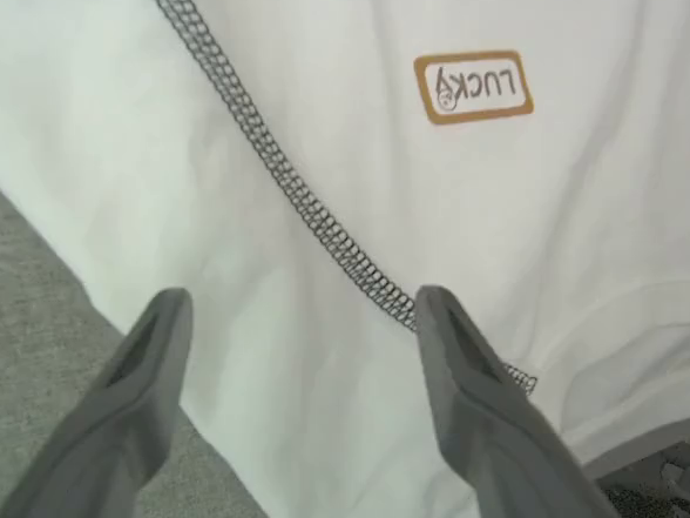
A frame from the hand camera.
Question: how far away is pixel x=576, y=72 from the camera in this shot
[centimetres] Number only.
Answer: 20.4

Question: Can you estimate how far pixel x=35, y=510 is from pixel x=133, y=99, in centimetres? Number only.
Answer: 11.2

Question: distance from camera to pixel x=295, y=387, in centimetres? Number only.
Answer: 16.2

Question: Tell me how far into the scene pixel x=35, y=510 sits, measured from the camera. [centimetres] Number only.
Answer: 6.2

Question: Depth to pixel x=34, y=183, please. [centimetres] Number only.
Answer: 13.8

